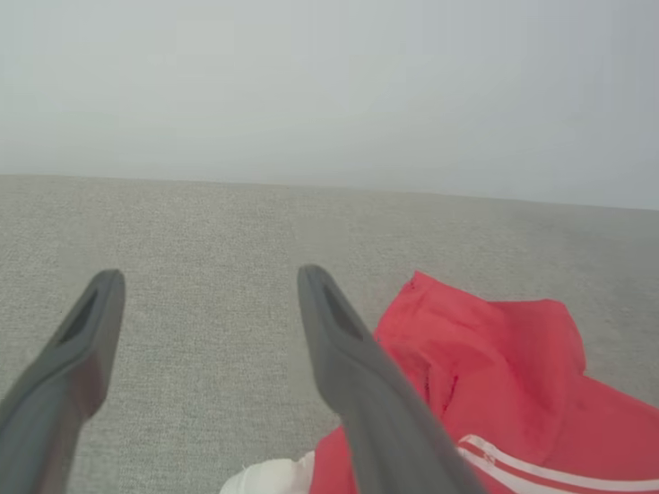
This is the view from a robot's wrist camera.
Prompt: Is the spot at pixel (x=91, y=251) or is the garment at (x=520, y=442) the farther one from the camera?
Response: spot at pixel (x=91, y=251)

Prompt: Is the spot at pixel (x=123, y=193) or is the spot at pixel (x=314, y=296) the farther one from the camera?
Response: spot at pixel (x=123, y=193)

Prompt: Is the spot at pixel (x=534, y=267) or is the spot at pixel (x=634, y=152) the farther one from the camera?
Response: spot at pixel (x=634, y=152)

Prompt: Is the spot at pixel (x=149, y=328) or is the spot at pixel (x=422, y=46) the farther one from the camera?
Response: spot at pixel (x=422, y=46)

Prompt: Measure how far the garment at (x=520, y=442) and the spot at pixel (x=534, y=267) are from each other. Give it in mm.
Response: 221

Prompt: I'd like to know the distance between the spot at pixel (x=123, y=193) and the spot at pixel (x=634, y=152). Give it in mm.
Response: 801

